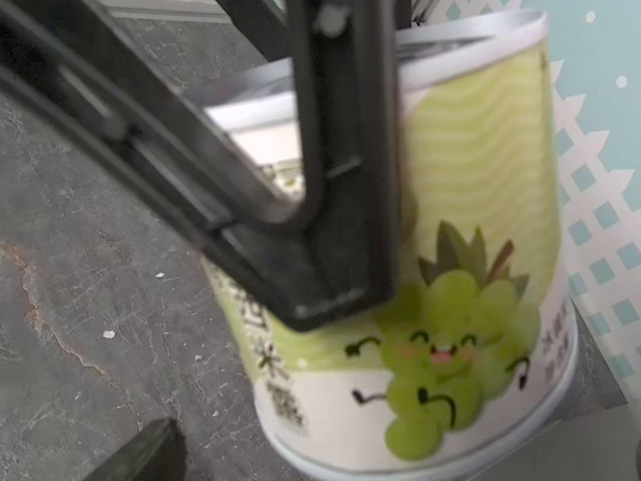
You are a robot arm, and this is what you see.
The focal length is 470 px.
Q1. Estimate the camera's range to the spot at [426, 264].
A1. 2.6 inches or so.

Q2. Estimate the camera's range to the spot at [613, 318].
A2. 24.4 inches or so.

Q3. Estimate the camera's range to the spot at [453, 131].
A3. 2.3 inches or so.

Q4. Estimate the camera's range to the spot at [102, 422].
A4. 16.1 inches or so.

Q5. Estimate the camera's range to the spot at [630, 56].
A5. 20.5 inches or so.

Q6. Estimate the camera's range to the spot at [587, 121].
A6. 23.3 inches or so.

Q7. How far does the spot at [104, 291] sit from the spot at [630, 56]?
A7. It's about 25.2 inches.

